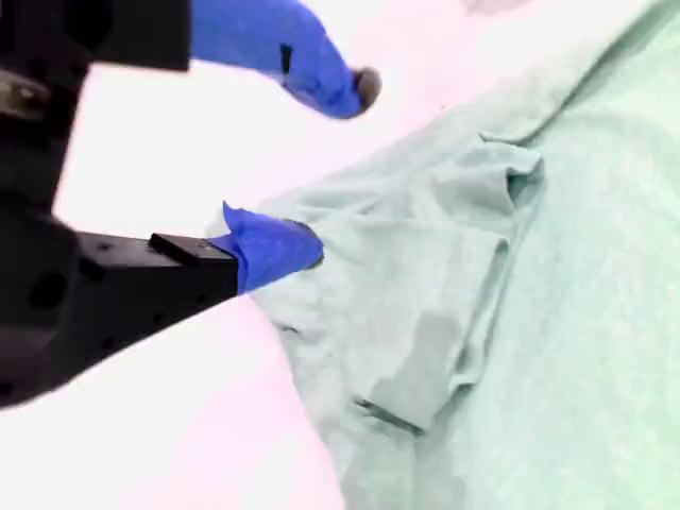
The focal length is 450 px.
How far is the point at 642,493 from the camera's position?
12.8 centimetres
